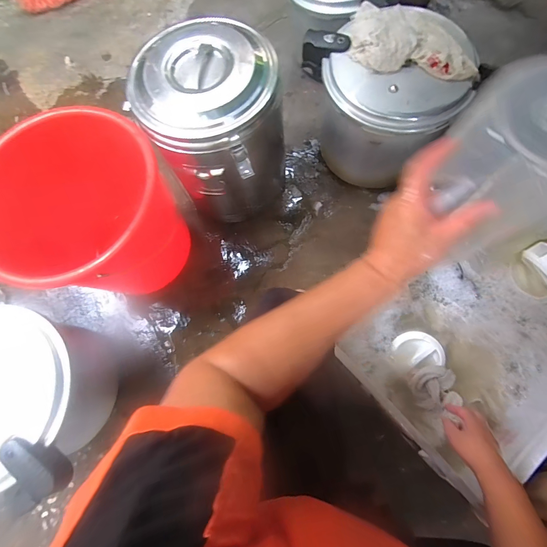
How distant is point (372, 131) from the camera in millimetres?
693

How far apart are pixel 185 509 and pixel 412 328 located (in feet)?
2.394

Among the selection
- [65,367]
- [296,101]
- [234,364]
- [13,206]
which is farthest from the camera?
[296,101]

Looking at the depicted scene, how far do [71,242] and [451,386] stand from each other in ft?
3.281

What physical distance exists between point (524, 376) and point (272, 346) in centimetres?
75.6

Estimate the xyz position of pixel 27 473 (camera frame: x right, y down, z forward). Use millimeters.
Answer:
(-432, 351, 543)

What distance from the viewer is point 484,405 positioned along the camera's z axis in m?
0.719

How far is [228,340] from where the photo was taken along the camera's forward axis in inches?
12.31

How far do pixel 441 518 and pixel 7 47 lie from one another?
2.080 meters

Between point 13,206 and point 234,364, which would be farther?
point 13,206

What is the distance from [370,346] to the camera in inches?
29.75

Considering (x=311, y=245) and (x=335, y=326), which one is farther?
(x=311, y=245)

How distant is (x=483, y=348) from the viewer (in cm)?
75.4

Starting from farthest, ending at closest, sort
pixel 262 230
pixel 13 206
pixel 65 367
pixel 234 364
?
pixel 262 230 > pixel 13 206 > pixel 65 367 > pixel 234 364

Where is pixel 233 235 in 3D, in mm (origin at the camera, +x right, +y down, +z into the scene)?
(-124, -117, 952)

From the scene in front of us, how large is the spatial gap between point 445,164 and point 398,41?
52.9cm

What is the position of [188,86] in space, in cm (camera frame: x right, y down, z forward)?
(-17.0, -37.5, 62.1)

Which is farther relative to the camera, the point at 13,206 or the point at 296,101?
the point at 296,101

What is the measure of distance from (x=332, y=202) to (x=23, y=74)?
1.260 metres

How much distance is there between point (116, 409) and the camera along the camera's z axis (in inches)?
30.96

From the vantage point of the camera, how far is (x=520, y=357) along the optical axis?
2.441 ft

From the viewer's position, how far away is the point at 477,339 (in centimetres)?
75.9

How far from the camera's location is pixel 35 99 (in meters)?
1.125
